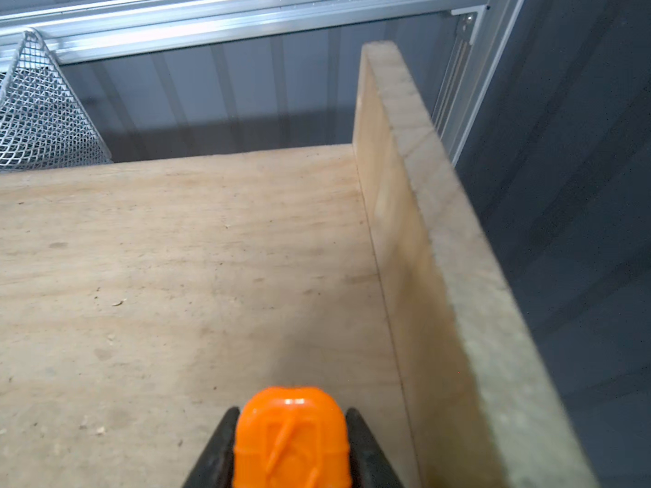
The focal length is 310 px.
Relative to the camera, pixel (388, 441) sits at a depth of 100 mm.
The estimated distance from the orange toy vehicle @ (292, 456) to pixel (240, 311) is 67 mm.
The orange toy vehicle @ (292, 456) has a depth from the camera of 66 mm.
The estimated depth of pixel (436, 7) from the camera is 285 mm.
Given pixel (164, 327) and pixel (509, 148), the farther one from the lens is pixel (509, 148).
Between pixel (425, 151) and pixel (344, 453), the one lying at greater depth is pixel (425, 151).
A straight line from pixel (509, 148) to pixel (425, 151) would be 272 mm long.
